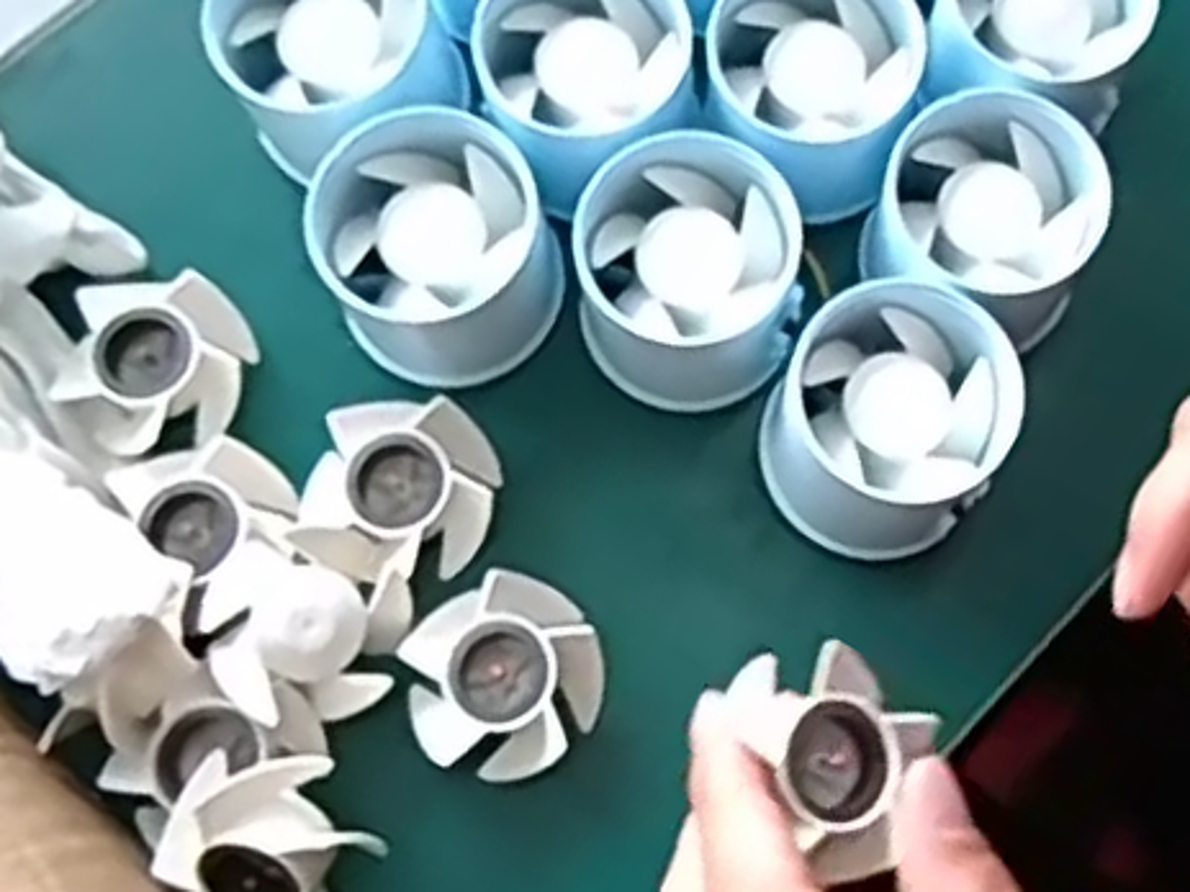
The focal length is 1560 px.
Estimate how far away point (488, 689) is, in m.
0.347
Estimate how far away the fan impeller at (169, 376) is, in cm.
37.2
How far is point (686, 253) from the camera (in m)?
0.350
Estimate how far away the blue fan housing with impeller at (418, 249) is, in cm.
37.5
